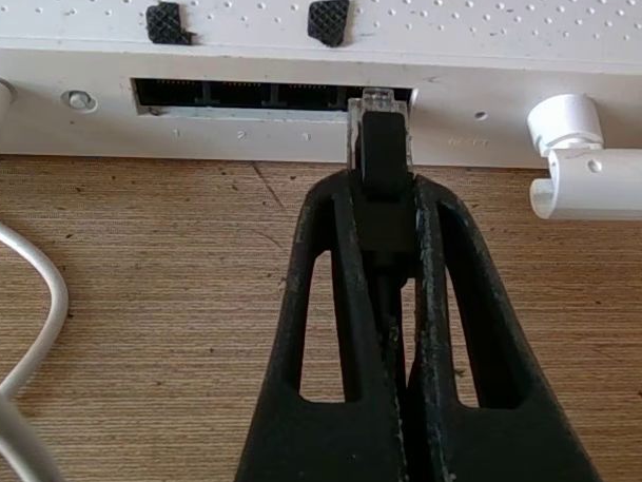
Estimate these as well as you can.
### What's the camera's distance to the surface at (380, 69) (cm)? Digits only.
12.9

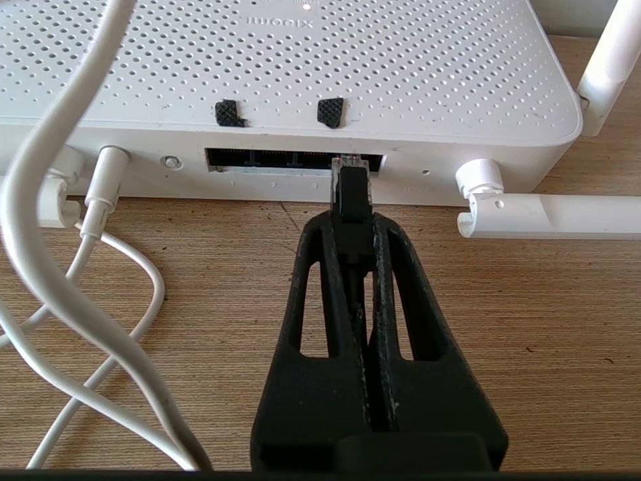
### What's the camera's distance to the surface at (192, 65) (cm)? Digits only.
13.5

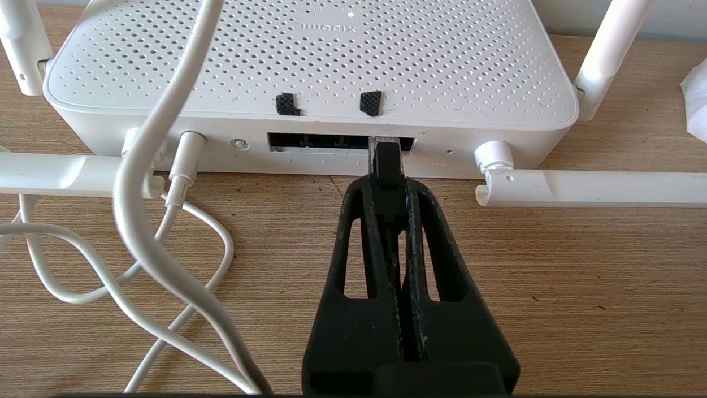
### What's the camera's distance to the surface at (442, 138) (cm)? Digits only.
13.9

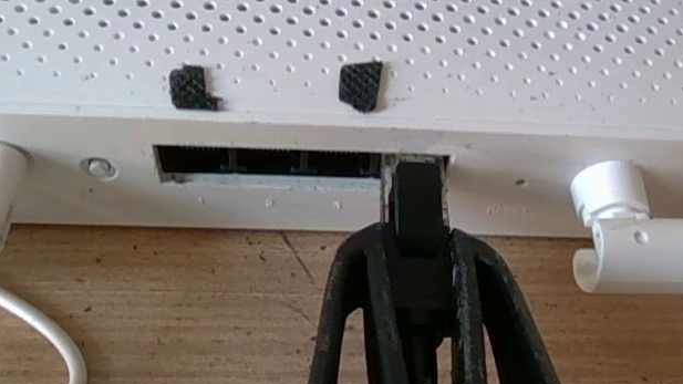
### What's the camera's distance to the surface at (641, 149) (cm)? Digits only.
13.7

